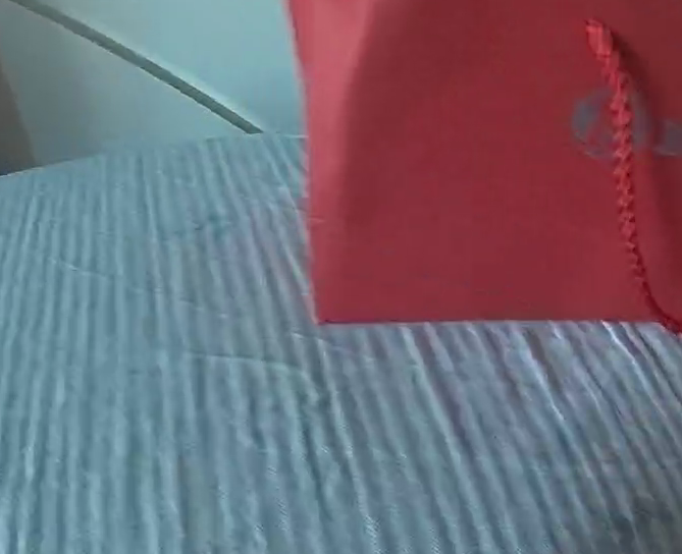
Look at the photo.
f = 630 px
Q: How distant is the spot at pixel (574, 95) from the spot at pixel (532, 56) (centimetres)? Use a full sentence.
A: The 3D distance between the spot at pixel (532, 56) and the spot at pixel (574, 95) comes to 1.7 cm.
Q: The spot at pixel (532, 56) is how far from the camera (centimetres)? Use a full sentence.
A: By my estimate, the spot at pixel (532, 56) is 15.5 cm from the camera.
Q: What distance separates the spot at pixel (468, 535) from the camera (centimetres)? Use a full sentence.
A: Measured from the camera, the spot at pixel (468, 535) is 16.0 cm away.
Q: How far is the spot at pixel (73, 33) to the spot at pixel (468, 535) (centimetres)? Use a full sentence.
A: The vector from the spot at pixel (73, 33) to the spot at pixel (468, 535) has a length of 46.7 cm.
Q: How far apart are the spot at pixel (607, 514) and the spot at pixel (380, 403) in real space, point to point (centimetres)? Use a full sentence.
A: The spot at pixel (380, 403) lies at a distance from the spot at pixel (607, 514) of about 7.9 cm.
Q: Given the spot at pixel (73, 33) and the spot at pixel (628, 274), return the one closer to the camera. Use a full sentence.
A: Of the spot at pixel (73, 33) and the spot at pixel (628, 274), nearest the camera position is the spot at pixel (628, 274).
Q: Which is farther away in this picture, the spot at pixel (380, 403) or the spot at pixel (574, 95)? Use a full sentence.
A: Looking at the spot at pixel (380, 403) and the spot at pixel (574, 95), the one further back is the spot at pixel (380, 403).
